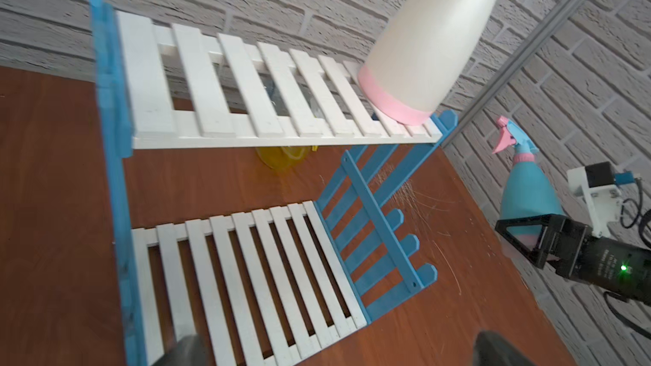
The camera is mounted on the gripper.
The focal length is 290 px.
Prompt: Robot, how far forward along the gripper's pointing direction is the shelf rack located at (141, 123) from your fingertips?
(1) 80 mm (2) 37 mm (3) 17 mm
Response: 1

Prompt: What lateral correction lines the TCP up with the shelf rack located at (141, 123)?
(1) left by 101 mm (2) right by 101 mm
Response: 1

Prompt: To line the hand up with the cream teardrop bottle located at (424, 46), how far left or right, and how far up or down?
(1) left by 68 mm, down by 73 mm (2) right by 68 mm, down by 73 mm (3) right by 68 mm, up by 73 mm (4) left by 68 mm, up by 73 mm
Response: 3

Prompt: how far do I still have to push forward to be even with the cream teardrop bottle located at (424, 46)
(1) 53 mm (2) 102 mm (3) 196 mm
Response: 3

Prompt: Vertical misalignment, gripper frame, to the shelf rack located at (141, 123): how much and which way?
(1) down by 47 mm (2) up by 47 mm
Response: 2

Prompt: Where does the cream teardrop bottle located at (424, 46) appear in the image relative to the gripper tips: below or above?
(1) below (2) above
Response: 2

